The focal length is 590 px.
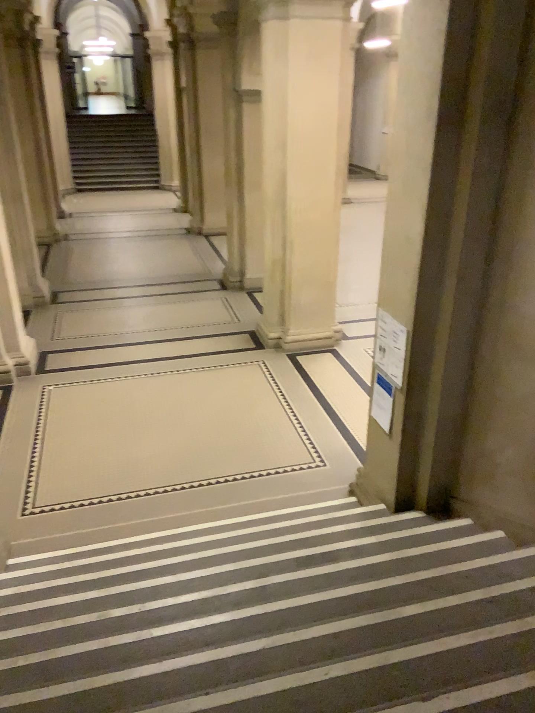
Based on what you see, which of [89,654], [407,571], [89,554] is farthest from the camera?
[89,554]

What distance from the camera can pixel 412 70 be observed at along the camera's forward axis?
11.2 ft

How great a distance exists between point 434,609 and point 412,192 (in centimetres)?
238

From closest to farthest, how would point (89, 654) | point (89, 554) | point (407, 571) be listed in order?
point (89, 654) → point (407, 571) → point (89, 554)

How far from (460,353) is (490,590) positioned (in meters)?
1.48

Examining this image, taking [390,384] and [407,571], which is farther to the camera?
[390,384]

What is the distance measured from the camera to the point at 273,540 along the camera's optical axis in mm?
3984

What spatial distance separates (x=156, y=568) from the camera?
3.69 metres

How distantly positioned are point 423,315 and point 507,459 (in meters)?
1.01

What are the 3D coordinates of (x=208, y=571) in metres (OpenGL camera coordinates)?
(-0.34, -1.33, -3.52)

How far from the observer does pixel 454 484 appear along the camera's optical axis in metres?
4.09

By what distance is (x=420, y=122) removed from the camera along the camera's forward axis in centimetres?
348

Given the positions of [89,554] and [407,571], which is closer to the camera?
[407,571]

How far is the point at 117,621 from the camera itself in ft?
9.72

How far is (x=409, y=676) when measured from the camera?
215 cm

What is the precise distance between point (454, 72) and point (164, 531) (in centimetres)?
366

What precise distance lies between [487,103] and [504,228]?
678mm

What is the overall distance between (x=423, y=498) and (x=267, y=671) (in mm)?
2232

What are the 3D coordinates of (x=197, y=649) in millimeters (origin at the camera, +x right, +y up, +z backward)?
(-296, -1297, -2539)

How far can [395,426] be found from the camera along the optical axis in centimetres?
418

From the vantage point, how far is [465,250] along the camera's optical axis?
3.50m

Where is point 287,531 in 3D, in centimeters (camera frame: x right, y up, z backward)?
(15, -129, -414)
